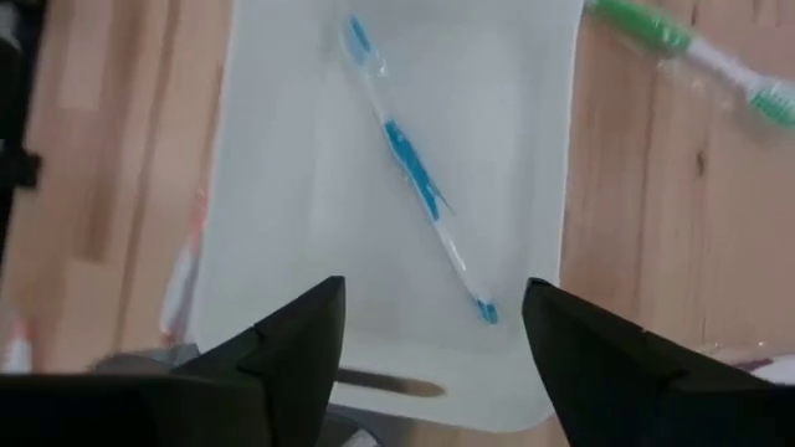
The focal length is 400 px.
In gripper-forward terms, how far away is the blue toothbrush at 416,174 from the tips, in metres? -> 0.118 metres or so.
